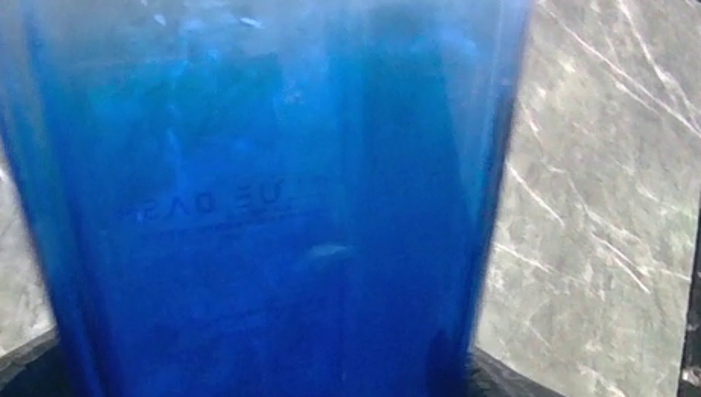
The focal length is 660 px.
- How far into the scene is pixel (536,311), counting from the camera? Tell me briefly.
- Pixel (536,311) lies at roughly 32.2 centimeters from the camera.
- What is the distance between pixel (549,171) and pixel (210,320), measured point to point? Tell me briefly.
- The actual distance between pixel (549,171) and pixel (210,320) is close to 30.9 centimeters.
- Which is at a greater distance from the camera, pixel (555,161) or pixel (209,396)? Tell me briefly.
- Between pixel (555,161) and pixel (209,396), the one lying at greater depth is pixel (555,161).
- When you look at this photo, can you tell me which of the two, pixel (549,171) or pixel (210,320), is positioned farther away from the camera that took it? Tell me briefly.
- Between pixel (549,171) and pixel (210,320), the more distant from the lens is pixel (549,171).
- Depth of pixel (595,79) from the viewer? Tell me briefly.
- The distance from the camera to pixel (595,79) is 43.8 centimeters.
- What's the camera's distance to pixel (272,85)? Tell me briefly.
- Seen from the camera, pixel (272,85) lies at a depth of 9.0 centimeters.
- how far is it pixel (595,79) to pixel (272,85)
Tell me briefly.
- The distance of pixel (595,79) from pixel (272,85) is about 38.9 centimeters.
